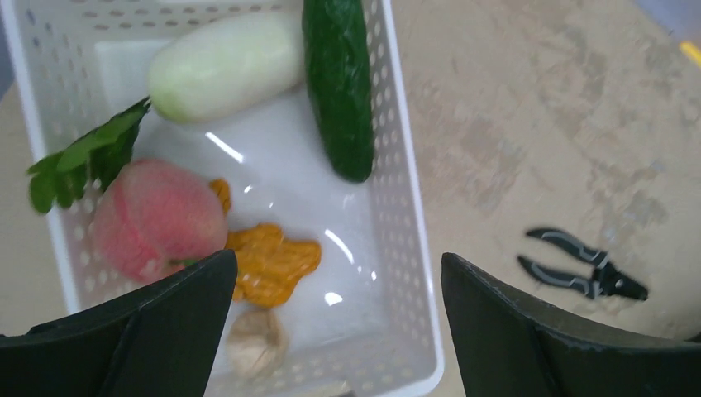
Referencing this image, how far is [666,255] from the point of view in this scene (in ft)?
1.356

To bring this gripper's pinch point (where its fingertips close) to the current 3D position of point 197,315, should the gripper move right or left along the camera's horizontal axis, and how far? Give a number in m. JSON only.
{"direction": "left", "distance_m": 0.042}

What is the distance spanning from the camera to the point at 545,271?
35.6 cm

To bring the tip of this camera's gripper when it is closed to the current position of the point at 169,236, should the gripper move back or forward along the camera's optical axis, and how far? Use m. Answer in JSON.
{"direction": "forward", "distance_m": 0.048}

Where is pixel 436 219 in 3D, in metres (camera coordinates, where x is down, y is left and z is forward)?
(0.018, -0.077, 0.335)

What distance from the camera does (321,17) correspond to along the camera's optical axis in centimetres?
20.8

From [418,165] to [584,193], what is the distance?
0.642 ft

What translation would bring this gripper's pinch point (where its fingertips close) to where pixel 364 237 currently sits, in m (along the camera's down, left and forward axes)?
(0.008, -0.016, 0.164)

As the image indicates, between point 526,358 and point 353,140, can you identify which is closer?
point 526,358

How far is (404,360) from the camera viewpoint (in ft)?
0.886

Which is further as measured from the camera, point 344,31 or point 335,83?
point 335,83

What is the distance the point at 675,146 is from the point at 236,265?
511mm

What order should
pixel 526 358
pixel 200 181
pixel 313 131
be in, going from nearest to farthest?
pixel 526 358 < pixel 200 181 < pixel 313 131

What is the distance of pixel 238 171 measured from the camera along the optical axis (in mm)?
283

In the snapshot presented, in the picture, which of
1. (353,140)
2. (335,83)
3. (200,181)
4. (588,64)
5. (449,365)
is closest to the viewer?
(200,181)

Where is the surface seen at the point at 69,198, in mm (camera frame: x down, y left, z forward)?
(-1, 145, 179)

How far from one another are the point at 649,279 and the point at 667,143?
0.522ft

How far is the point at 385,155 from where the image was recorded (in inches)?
10.49

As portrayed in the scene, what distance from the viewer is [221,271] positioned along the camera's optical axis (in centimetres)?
12.9

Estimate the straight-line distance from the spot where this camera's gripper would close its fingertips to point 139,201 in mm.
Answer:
119

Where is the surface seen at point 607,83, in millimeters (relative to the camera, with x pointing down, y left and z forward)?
(-127, -277, 387)

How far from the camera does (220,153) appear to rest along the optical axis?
27.9 centimetres

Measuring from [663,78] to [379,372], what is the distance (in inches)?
17.94

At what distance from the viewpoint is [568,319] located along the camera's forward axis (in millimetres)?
80

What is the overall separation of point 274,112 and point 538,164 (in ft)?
0.875

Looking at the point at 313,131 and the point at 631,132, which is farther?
the point at 631,132

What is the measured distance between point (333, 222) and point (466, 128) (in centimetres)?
15.8
